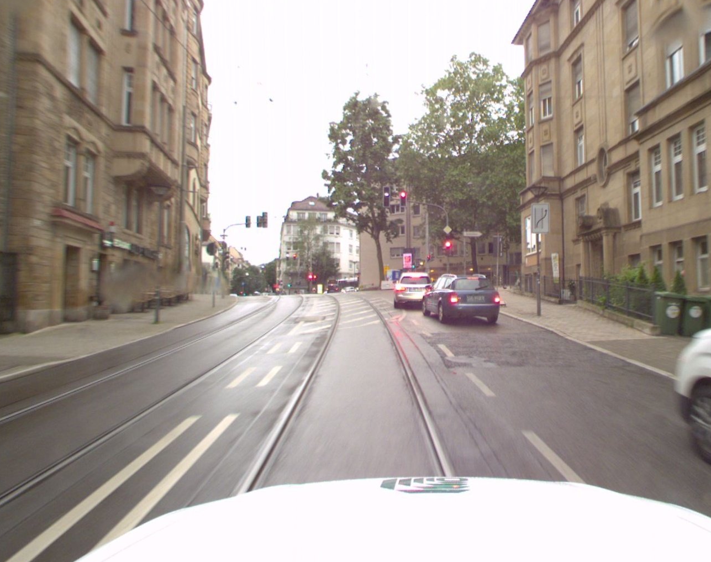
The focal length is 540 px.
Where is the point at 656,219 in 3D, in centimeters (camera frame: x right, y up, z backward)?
(964, 194, -1603)

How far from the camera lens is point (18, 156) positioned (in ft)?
48.0

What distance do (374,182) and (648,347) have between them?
5458cm

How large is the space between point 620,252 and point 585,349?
38.4ft

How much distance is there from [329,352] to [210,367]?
2226mm

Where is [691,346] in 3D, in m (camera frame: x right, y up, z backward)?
(2.98, -0.58, -4.42)

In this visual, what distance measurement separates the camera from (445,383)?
7258 millimetres

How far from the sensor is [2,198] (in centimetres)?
1464

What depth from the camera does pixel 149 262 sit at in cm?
2526

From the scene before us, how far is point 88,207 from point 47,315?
4.82 meters

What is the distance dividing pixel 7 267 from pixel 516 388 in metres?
13.3

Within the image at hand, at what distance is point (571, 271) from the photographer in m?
25.4

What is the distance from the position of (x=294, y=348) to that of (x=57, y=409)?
197 inches

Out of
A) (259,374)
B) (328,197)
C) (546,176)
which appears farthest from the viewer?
(328,197)

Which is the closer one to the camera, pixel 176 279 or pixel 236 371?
pixel 236 371

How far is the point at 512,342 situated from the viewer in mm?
11248

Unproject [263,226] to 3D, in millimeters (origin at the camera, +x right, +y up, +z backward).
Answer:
(-7140, 4406, -44742)

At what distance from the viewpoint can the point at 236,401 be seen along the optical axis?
6.64m

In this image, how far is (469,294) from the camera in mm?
15002

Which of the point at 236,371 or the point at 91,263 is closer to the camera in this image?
the point at 236,371

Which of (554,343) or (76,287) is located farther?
(76,287)

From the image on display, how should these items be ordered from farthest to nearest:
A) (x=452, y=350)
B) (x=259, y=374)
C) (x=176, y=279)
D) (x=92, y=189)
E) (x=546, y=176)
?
(x=176, y=279) → (x=546, y=176) → (x=92, y=189) → (x=452, y=350) → (x=259, y=374)

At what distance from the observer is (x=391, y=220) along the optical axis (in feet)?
211
